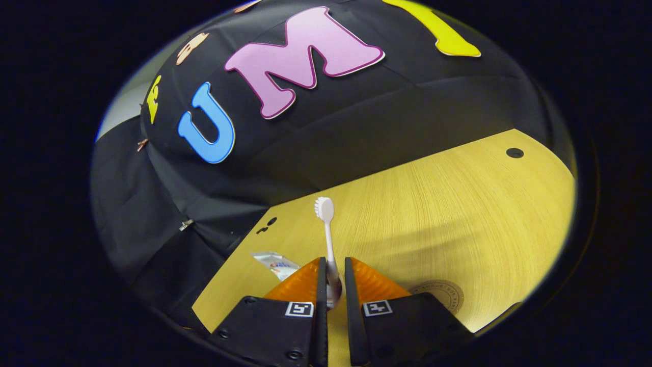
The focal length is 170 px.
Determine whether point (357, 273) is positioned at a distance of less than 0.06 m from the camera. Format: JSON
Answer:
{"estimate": false}
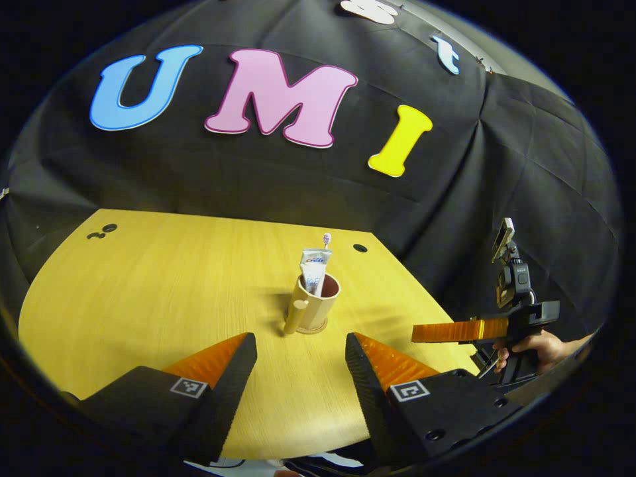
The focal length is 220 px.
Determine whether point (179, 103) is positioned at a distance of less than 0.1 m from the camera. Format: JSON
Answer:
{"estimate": false}
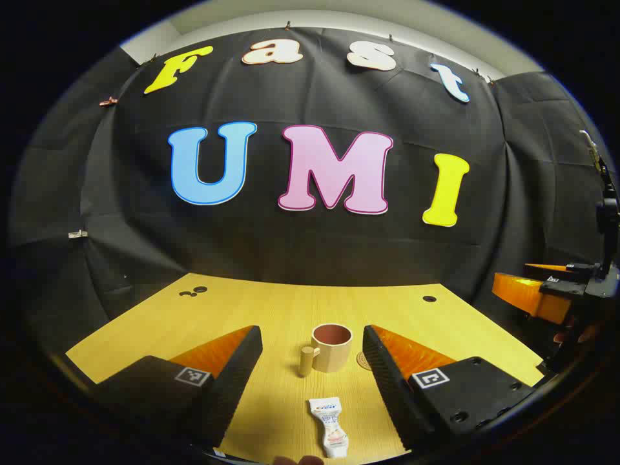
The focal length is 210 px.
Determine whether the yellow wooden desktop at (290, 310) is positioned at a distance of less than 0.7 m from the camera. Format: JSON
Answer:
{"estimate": true}
